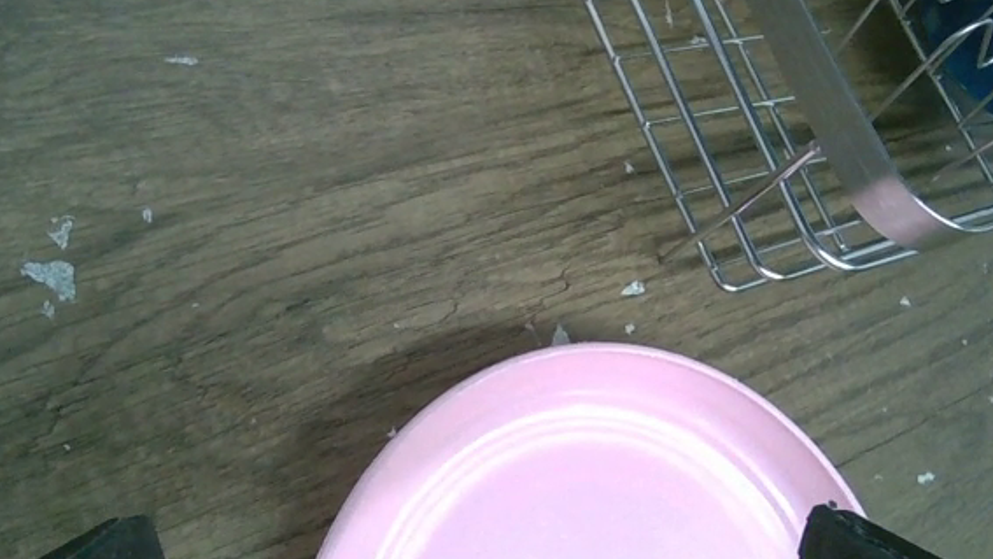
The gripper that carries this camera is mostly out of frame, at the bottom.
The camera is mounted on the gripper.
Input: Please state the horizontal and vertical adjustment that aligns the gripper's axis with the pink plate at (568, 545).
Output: 1.1 inches to the right, 3.5 inches down
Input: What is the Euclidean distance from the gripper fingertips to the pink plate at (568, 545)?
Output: 5.2 inches
